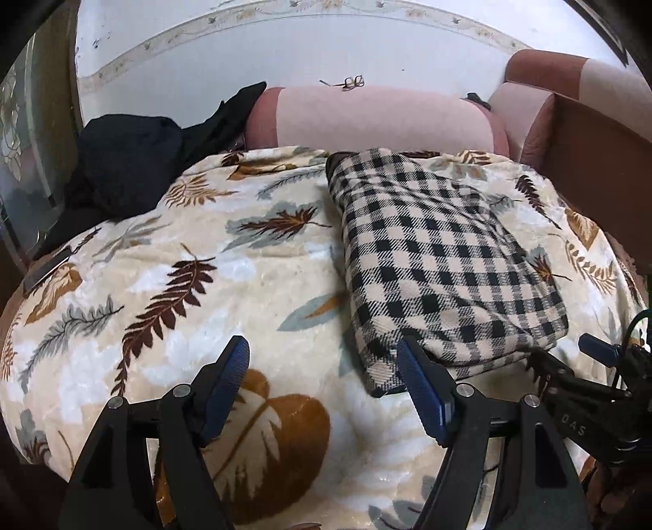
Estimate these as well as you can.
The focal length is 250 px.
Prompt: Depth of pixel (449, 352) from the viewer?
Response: It's about 14.2 cm away.

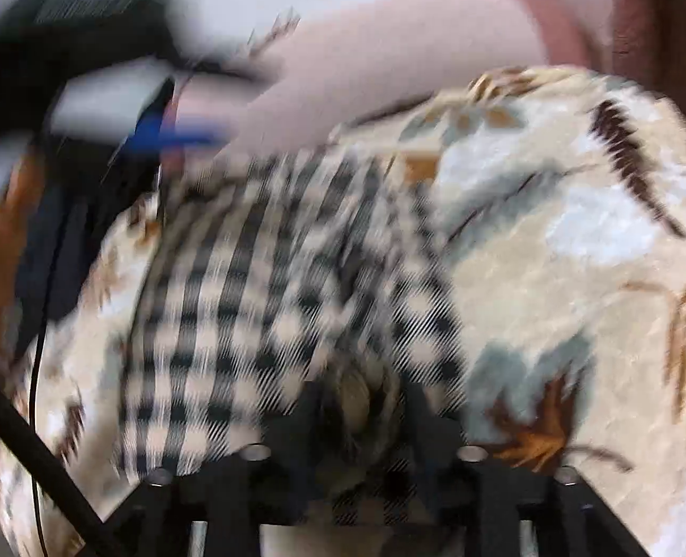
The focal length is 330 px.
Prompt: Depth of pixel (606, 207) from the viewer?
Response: It's about 20.0 cm away.

